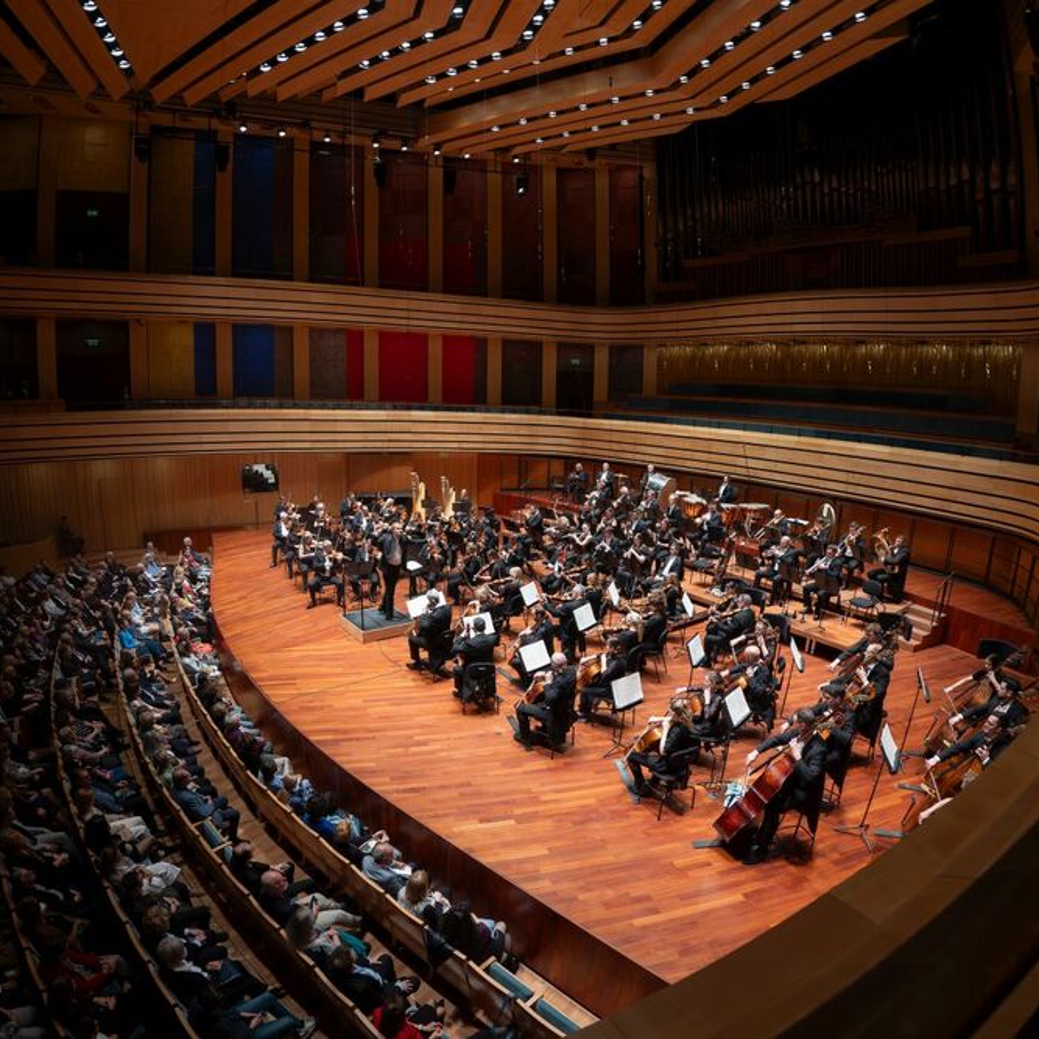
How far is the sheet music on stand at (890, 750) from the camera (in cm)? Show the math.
Edges: (884, 722), (897, 773)
Actual size ≈ 33.3 cm
Size in the image = √((897 - 884)² + (773 - 722)²) = 53 px
Focal length ≈ 920 px
Depth = focal length × actual size / size in the image = 920 × 33.3 / 53 = 578.0 cm
